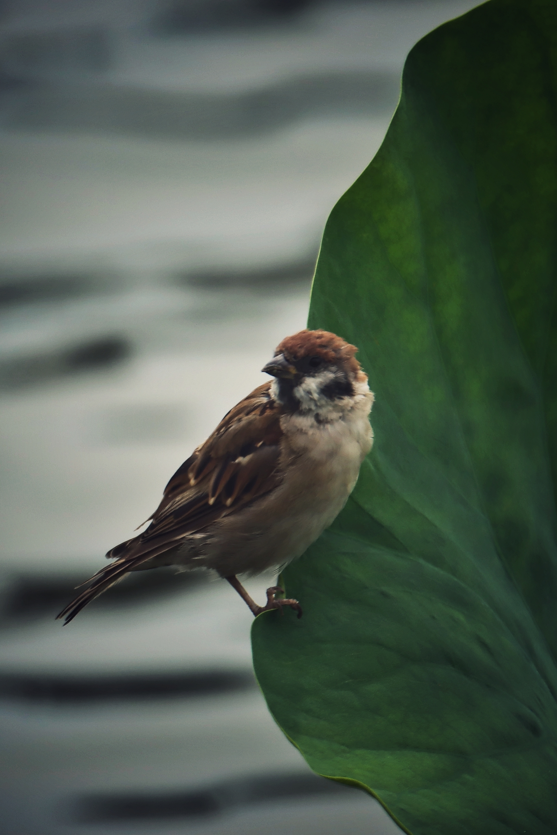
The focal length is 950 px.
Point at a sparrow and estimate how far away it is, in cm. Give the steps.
Position in the image: (260, 475)
Opposite edges: (65, 623), (361, 367)
Apparent size = sqrt((361 - 65)^2 + (623 - 367)^2) = 391 px
Real size ≈ 11.7 cm
Distance = focal length * real size / apparent size = 950 * 11.7 / 391 = 28.4 cm
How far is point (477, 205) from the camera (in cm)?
24.4
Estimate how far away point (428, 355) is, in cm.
24.6
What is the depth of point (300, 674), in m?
0.235
